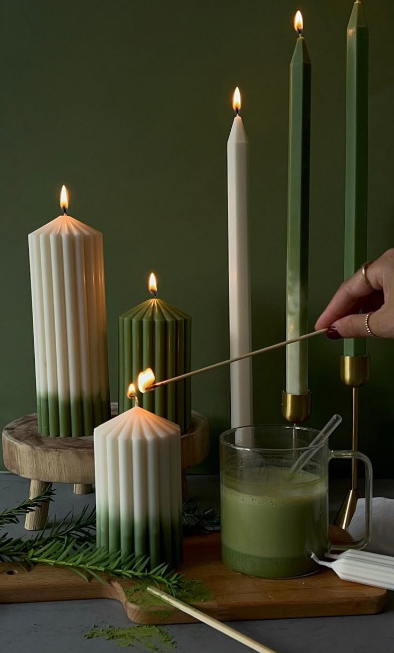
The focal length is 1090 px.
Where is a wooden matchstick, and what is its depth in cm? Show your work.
Position in the image: (236, 359)
Endpoints: (144, 391), (326, 329)
Apparent size = sqrt((326 - 144)**2 + (391 - 329)**2) = 192 px
Real size ~ 12.7 cm
Depth = focal length * real size / apparent size = 1090 * 12.7 / 192 = 72.1 cm
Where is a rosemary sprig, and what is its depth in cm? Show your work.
Position in the image: (98, 563)
Endpoints: (20, 555), (180, 577)
Apparent size = sqrt((180 - 20)**2 + (577 - 555)**2) = 162 px
Real size ~ 10.5 cm
Depth = focal length * real size / apparent size = 1090 * 10.5 / 162 = 70.6 cm
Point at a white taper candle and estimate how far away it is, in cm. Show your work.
Position in the image: (240, 272)
Endpoints: (237, 89), (243, 424)
Apparent size = sqrt((243 - 237)**2 + (424 - 89)**2) = 335 px
Real size ~ 25.1 cm
Depth = focal length * real size / apparent size = 1090 * 25.1 / 335 = 81.7 cm
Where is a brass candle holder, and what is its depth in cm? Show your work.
Position in the image: (355, 381)
Endpoints: (346, 529), (356, 356)
Apparent size = sqrt((356 - 346)**2 + (529 - 356)**2) = 173 px
Real size ~ 13.0 cm
Depth = focal length * real size / apparent size = 1090 * 13.0 / 173 = 81.9 cm
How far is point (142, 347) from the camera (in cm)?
79.7
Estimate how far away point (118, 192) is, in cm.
94.9
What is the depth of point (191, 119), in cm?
93.4
